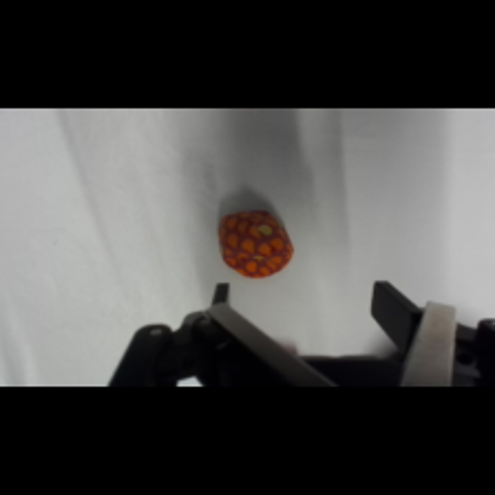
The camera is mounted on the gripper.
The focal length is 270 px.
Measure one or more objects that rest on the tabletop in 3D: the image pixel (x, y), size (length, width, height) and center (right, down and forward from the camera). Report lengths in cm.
orange patterned toy fruit: [255, 244]; [6.2, 5.8, 5.6]; [0.8, -0.4, 24.5] cm

